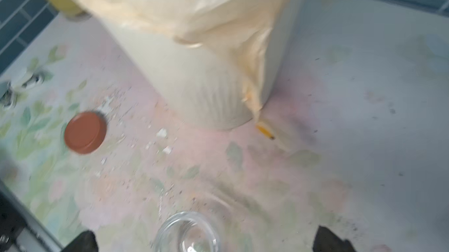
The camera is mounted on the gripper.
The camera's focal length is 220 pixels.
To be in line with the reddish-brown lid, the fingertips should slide 23.2 cm to the left.
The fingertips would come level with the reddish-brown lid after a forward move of 31.6 cm.
